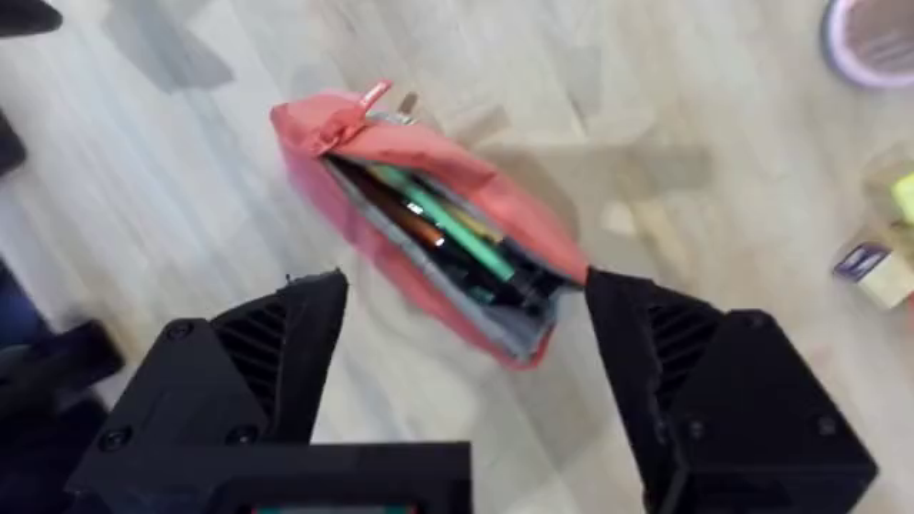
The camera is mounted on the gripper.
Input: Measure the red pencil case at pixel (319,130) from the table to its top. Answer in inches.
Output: ~4 inches
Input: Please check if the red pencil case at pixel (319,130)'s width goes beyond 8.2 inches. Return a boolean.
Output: false
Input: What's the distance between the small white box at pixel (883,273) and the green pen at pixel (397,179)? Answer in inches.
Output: ~13 inches
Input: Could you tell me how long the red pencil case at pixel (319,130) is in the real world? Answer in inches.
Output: ~9 inches
